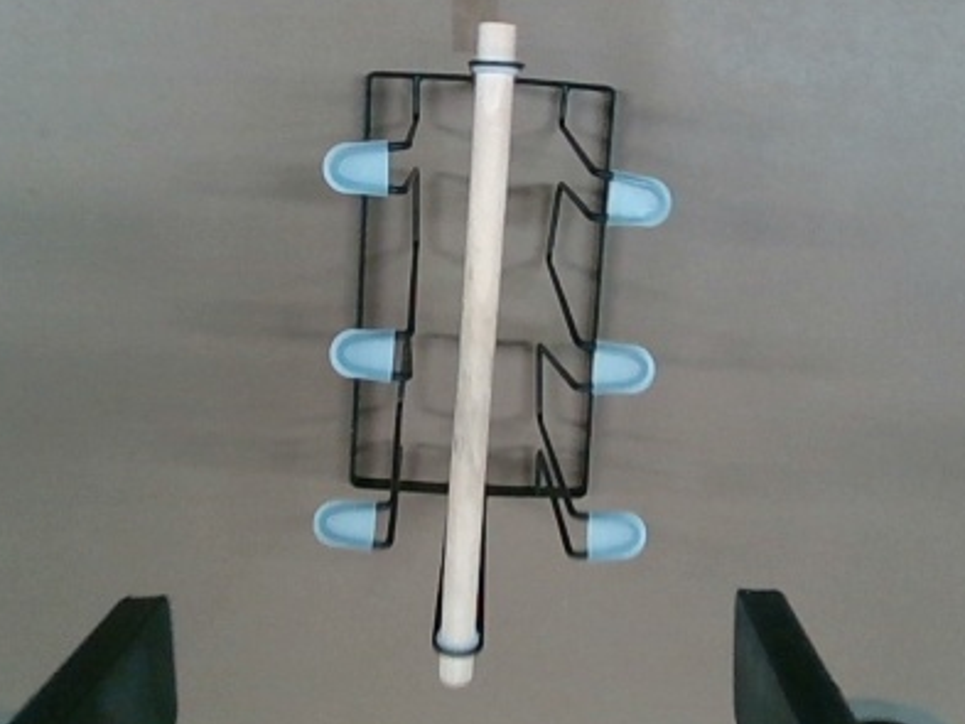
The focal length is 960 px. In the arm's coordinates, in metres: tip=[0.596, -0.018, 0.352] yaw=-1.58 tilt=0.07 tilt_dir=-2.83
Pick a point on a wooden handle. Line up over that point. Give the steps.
Wooden handle: pixel (475, 364)
Spot straight below the gripper: (478, 351)
Offset right in the image ≈ -0.001 m
Offset up in the image ≈ -0.005 m
Image right, in the arm's axes = (cos(yaw), sin(yaw)) = (cos(-1.58), sin(-1.58)) = (-0.009, -1.000)
Image up, in the arm's axes = (-sin(yaw), cos(yaw)) = (1.000, -0.009)
Move = offset right · image right + offset up · image up = -0.001 · (-0.009, -1.000) + (-0.005) · (1.000, -0.009) = (-0.005, 0.001) m
Goal = tip + move = (0.596, -0.018) + (-0.005, 0.001) = (0.591, -0.017) m
Length of the move = √((-0.005)² + 0.001²) = 0.005 m
Already lined up (within 0.02 m)? 0.005 < 0.02, so yes
